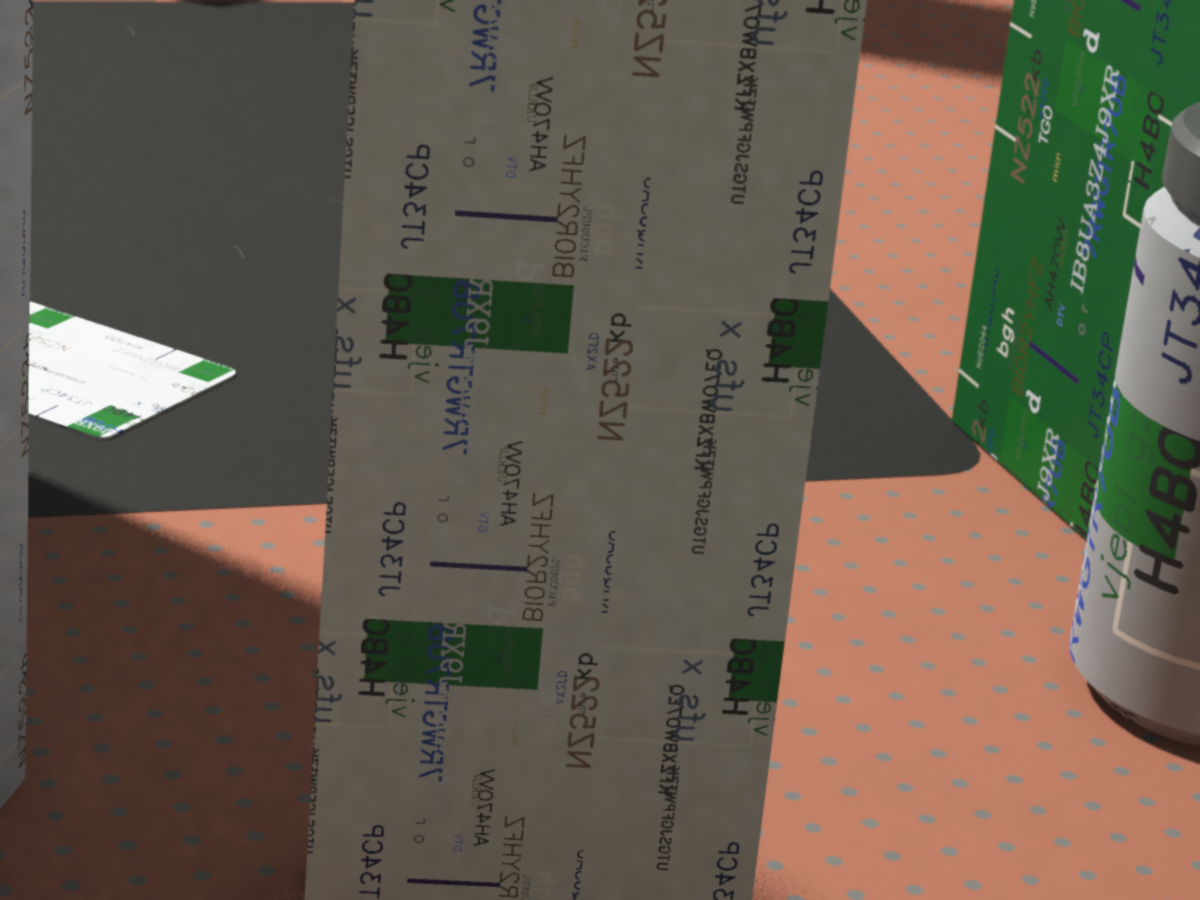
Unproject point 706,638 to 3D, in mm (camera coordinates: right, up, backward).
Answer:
(16, -29, -458)

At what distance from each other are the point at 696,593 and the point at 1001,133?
0.308m

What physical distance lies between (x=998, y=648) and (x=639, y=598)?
0.725 ft

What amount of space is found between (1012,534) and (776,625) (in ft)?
0.868

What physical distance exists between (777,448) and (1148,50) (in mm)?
260

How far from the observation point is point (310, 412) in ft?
2.431

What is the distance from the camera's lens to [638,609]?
1.495 ft

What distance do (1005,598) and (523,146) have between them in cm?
28.8

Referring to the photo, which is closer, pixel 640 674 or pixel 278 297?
pixel 640 674

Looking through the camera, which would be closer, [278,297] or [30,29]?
[30,29]

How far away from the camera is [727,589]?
455mm

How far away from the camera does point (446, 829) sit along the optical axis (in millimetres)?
470

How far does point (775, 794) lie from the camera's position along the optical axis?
23.41 inches

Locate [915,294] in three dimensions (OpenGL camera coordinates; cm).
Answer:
(8.9, 4.4, -85.1)

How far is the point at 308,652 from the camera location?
2.069 feet

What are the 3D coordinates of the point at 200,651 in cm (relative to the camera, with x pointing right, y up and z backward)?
(-8.3, -4.2, -62.7)

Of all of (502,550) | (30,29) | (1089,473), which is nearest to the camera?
(502,550)

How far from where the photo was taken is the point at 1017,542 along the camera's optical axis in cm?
70.9

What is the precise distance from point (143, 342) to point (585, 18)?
372 mm

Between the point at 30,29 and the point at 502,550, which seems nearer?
the point at 502,550

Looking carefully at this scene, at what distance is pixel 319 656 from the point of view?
456 millimetres

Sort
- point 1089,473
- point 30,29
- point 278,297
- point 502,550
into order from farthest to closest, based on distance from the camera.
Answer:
point 278,297
point 1089,473
point 30,29
point 502,550

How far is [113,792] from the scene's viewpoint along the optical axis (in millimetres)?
574
